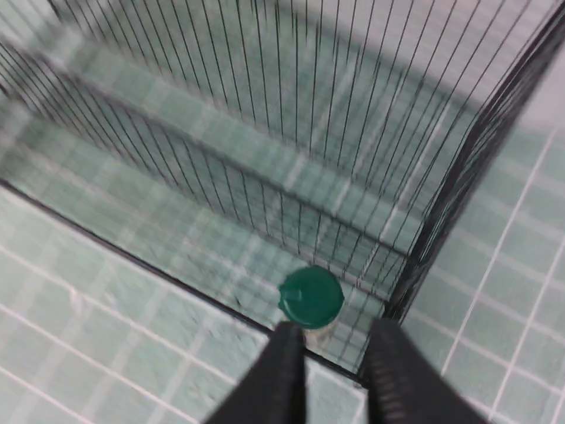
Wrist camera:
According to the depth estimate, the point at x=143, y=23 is 51.0 cm from the camera.
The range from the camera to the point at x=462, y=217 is 46.1 cm.
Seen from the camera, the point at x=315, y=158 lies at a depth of 47.8 cm.
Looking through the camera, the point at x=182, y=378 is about 43.7 cm away.
